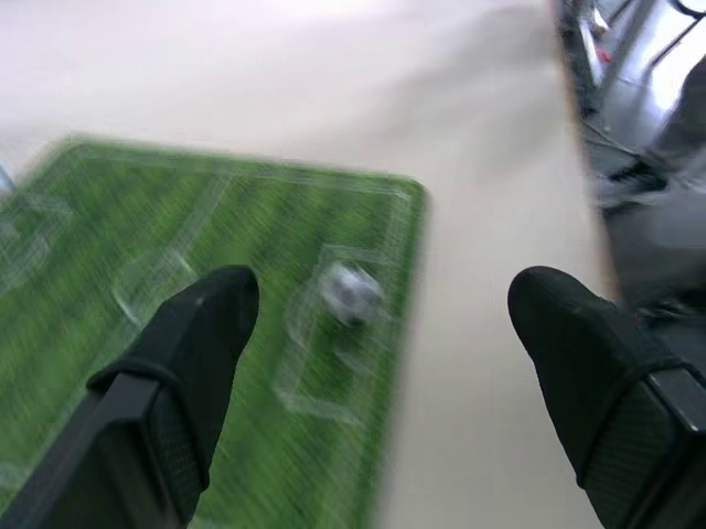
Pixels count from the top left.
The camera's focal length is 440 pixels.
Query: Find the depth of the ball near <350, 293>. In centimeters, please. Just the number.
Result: 19.5
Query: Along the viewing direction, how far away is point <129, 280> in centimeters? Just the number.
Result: 21.4
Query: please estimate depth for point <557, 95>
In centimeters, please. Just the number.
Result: 30.1
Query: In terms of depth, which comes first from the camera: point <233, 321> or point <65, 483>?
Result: point <65, 483>
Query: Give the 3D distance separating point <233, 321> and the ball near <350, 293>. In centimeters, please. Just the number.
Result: 10.7
